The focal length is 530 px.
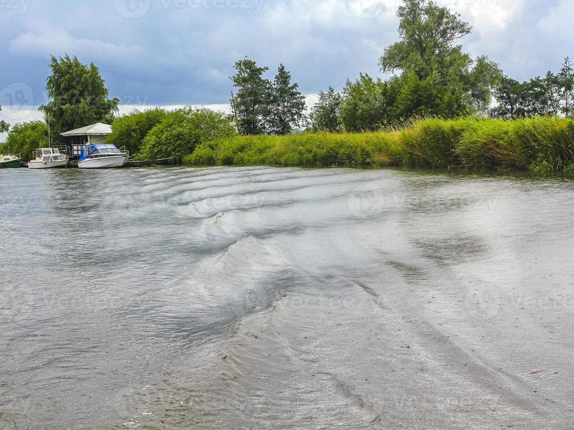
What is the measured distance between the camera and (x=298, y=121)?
245 feet

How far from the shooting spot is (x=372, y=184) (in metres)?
17.8

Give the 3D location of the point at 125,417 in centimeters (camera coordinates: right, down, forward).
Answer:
(-95, 118, 307)

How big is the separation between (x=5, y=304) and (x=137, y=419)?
10.0ft

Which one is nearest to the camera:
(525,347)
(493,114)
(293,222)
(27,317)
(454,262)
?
(525,347)

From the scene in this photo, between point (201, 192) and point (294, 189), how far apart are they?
3.07 meters

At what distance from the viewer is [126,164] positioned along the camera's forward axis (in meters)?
46.5

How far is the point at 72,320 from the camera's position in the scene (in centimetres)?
481

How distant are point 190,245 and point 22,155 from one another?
6732cm

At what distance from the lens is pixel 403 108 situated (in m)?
44.6

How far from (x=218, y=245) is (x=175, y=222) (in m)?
3.01

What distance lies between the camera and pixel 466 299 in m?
4.97

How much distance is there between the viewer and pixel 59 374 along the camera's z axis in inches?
145

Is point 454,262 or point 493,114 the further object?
point 493,114

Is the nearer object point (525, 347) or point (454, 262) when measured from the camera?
point (525, 347)

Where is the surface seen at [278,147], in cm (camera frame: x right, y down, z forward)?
(-60, -460, 3568)

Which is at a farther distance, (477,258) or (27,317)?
(477,258)

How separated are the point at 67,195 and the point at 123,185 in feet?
12.6

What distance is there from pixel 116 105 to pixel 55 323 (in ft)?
242

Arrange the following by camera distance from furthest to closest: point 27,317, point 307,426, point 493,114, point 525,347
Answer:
point 493,114
point 27,317
point 525,347
point 307,426

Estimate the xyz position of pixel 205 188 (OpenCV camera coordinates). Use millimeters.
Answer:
(-2968, -981, 19083)

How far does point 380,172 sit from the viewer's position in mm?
23548

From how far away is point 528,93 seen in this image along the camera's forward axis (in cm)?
6960
